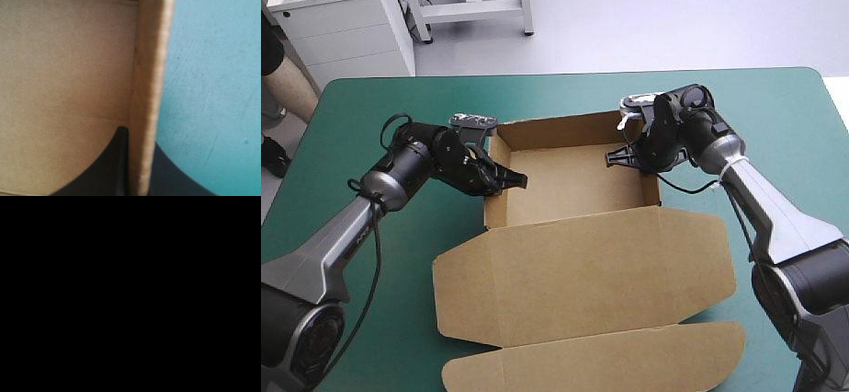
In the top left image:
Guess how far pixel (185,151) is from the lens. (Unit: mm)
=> It's roughly 220 millimetres from the lens.
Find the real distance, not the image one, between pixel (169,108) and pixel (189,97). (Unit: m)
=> roughly 0.024 metres
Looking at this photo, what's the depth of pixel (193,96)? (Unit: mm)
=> It's 217 millimetres away.
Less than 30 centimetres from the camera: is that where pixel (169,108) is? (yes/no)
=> Yes.
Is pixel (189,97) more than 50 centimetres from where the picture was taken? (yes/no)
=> No.
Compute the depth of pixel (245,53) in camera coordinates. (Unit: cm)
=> Depth: 21.2 centimetres.
